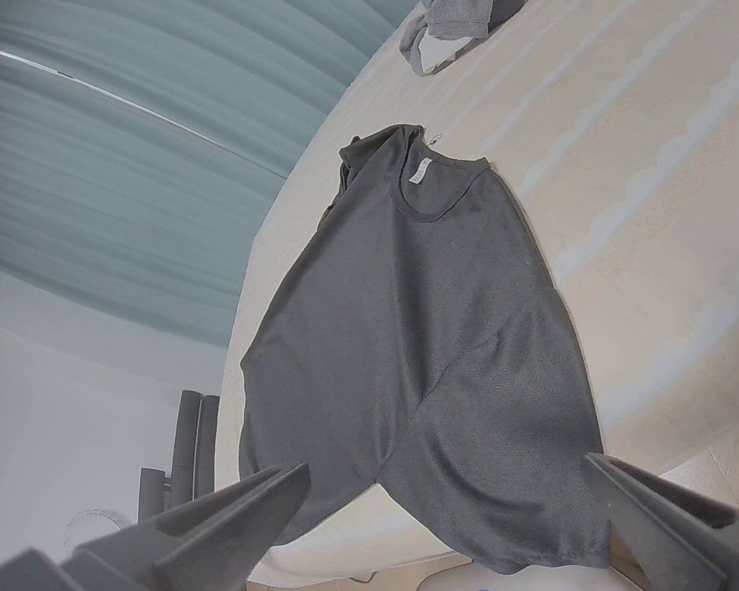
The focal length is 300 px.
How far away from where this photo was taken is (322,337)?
37.7cm

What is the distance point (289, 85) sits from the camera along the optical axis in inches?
52.83

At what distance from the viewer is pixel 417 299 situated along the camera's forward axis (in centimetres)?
24.8

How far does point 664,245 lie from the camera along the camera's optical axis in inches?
3.82

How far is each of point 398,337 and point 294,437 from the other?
0.735 feet

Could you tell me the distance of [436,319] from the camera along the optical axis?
218mm

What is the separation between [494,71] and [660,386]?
35.0 cm

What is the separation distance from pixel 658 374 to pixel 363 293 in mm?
272

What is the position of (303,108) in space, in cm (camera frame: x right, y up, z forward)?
(-37.2, 95.7, 143.0)

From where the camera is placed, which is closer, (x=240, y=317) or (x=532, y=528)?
(x=532, y=528)

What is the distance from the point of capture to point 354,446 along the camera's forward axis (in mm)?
252

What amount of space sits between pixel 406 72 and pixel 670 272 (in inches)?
25.01

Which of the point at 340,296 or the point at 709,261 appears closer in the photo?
the point at 709,261

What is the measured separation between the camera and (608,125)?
0.139 meters

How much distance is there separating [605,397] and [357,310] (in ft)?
0.817

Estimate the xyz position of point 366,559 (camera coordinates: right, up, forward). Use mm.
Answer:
(-17, -266, 242)

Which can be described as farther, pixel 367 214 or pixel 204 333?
pixel 204 333

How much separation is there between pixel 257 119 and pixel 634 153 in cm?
172.8

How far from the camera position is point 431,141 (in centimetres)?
32.6

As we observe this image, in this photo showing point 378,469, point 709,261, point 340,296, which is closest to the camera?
point 709,261

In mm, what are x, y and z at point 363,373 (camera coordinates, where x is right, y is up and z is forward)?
(-7, -72, 276)

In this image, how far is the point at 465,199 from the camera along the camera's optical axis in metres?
0.235

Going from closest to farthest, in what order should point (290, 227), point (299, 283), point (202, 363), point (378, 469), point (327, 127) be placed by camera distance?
point (378, 469) < point (299, 283) < point (290, 227) < point (327, 127) < point (202, 363)
